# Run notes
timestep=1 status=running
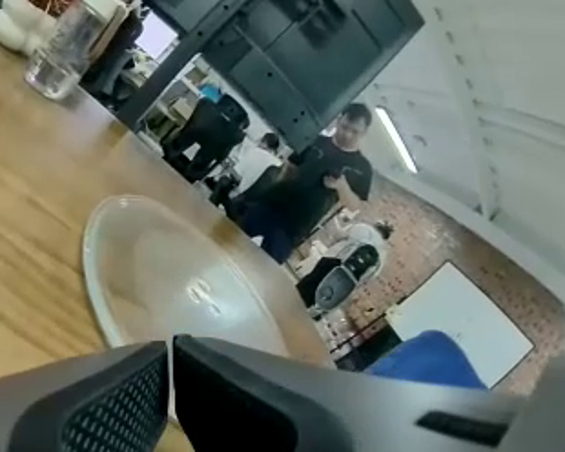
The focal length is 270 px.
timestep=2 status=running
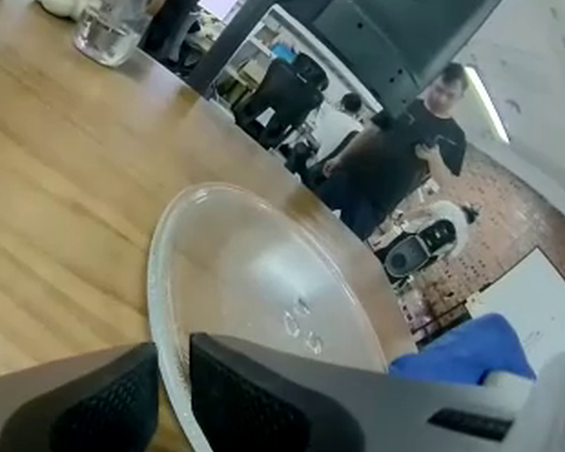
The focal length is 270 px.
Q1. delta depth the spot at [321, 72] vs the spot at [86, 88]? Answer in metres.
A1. 2.05

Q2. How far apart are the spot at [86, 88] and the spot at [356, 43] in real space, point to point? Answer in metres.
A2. 0.65

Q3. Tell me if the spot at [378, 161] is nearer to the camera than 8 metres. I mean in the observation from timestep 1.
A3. Yes

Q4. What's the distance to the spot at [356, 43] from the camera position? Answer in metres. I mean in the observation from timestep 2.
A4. 0.62

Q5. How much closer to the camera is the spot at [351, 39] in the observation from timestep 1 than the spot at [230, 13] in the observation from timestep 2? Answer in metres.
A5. 1.42

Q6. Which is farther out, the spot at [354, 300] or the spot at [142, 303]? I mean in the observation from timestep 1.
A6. spot at [354, 300]

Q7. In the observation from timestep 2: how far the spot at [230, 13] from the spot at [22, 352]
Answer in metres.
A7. 3.02

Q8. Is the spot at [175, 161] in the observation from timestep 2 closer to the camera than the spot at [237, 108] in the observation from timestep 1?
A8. Yes

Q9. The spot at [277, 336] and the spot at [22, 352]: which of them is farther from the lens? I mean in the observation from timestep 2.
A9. spot at [277, 336]

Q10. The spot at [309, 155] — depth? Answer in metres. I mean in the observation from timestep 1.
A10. 1.76

